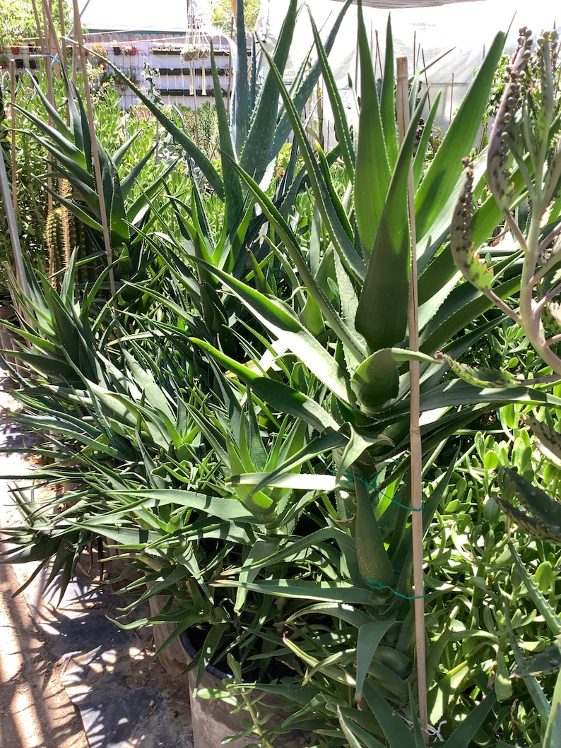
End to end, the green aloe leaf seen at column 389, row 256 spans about 0.4 meters.
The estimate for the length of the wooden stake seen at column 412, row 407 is 1.1 meters.
